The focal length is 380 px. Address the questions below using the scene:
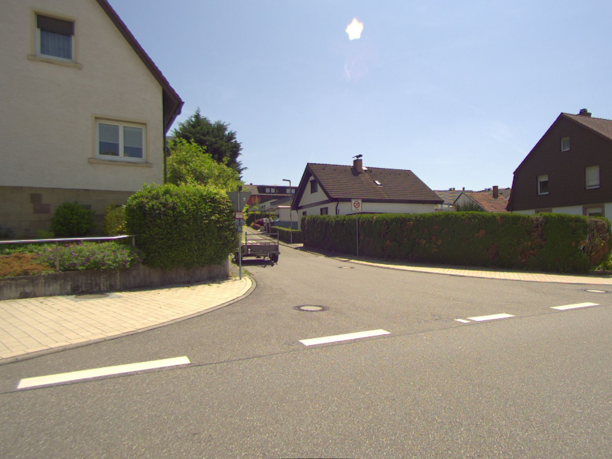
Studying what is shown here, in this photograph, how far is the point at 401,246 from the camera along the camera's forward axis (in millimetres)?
17833

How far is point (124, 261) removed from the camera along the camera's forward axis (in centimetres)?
918

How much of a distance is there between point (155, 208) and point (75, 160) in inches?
159

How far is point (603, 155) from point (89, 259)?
28.3 meters

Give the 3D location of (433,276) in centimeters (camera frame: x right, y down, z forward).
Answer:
(439, 155, 1280)

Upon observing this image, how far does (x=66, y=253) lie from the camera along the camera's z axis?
28.5 ft

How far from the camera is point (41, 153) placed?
11.4 m

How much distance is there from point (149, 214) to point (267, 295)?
12.4ft

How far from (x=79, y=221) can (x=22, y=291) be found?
3551mm

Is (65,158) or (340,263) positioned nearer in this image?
(65,158)

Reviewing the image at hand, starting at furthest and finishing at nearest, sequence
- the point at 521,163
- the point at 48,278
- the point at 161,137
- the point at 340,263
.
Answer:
the point at 521,163 → the point at 340,263 → the point at 161,137 → the point at 48,278

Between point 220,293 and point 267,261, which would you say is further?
point 267,261

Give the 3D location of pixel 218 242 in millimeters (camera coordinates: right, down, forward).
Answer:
(-2706, 390, 11768)

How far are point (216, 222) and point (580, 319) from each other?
936cm

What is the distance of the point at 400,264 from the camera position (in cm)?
1635

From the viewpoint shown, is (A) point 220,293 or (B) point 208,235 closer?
(A) point 220,293

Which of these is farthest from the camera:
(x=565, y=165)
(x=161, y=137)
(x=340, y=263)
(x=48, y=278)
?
(x=565, y=165)

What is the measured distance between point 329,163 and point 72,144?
1096 inches

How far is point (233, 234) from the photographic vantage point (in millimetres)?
12431

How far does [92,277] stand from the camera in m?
8.82

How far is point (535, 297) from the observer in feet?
29.5

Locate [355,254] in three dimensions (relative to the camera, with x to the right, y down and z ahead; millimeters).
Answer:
(2687, 1342, 20449)

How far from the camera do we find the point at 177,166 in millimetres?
14115
